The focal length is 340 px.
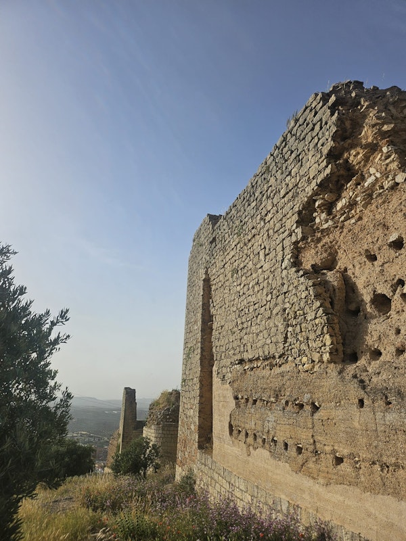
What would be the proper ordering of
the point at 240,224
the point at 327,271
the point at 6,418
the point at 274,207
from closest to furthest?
1. the point at 6,418
2. the point at 327,271
3. the point at 274,207
4. the point at 240,224

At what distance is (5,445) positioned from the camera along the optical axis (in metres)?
3.77

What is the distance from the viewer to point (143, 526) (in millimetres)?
5336

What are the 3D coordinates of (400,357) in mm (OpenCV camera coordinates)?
(2088, 920, 3645)

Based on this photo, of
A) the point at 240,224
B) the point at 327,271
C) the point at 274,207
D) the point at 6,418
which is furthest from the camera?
the point at 240,224

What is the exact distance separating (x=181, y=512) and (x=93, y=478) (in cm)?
532

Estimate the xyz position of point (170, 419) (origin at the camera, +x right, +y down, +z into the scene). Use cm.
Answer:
(-122, 566, 1307)

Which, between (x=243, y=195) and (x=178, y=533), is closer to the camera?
(x=178, y=533)

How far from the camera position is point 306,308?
4840 millimetres

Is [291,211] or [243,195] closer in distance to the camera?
[291,211]

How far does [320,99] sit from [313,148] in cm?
76

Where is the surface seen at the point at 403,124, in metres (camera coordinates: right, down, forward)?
(2.60, -1.89, 4.46)

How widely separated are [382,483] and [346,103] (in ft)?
15.8

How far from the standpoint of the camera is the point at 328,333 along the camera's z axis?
4.37 meters

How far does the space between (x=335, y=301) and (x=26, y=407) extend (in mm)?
4175

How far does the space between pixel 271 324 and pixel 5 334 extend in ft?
12.7

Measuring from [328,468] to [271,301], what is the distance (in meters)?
2.53

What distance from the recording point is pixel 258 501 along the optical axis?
16.9ft

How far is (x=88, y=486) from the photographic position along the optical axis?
27.5 feet

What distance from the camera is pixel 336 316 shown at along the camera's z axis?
175 inches

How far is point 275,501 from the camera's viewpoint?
4781 millimetres

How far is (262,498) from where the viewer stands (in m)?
5.07

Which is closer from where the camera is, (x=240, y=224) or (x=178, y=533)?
(x=178, y=533)
